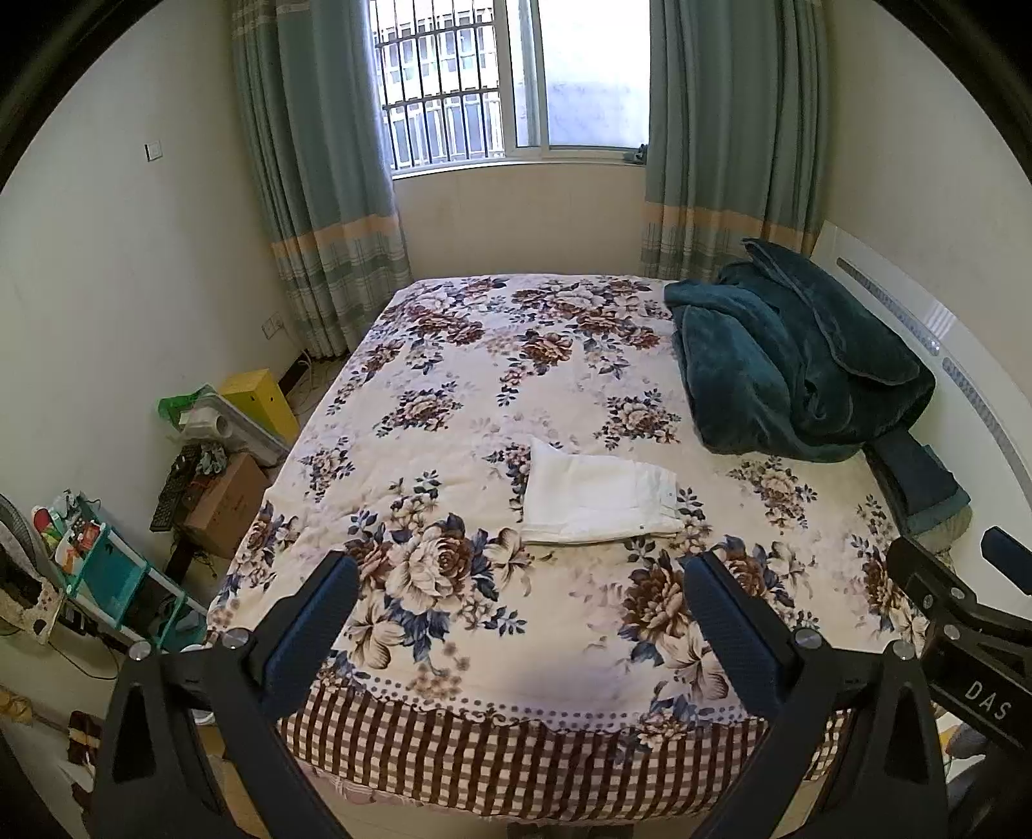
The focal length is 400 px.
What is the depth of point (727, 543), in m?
0.714
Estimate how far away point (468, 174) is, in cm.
149.1
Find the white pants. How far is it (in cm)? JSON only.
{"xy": [595, 497], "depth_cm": 77.9}
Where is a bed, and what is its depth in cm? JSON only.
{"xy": [451, 363], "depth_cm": 118.8}
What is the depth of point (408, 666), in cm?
57.1
